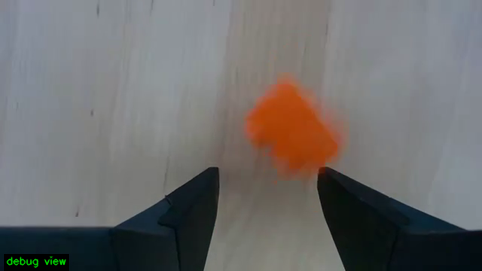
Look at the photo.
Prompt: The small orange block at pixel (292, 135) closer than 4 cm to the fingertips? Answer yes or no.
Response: yes

